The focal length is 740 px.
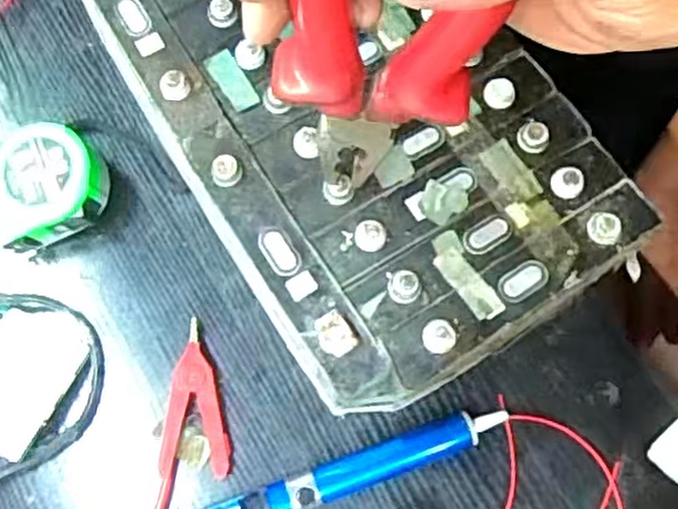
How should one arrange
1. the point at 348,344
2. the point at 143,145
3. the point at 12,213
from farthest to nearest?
the point at 143,145
the point at 12,213
the point at 348,344

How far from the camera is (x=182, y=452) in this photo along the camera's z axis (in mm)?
416

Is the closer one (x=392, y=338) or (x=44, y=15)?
(x=392, y=338)

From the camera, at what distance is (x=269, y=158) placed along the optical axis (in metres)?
0.360

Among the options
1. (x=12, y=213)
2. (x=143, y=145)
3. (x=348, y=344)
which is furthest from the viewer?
(x=143, y=145)

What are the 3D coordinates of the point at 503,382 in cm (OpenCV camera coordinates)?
(9.6, 7.4, 43.4)

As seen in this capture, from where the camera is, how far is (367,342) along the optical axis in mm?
334

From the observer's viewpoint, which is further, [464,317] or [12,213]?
[12,213]

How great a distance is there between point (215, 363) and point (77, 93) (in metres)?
0.200

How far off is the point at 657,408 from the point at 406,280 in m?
0.192

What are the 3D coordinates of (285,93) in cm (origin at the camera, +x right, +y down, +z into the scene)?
(-1.9, -5.8, 26.5)

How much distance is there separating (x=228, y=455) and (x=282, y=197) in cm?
15.4

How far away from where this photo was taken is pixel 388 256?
0.348 meters

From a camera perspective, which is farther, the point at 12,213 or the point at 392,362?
the point at 12,213

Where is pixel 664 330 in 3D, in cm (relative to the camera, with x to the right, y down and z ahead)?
(32.7, 7.6, 75.1)

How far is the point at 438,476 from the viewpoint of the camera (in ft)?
1.368

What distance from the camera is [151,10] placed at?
0.377 meters

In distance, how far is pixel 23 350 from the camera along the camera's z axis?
1.359 feet

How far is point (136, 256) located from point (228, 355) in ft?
0.277

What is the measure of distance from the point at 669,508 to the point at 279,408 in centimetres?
22.3

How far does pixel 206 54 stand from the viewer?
14.70 inches

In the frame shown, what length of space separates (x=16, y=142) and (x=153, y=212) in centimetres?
8.8

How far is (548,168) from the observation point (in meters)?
0.365
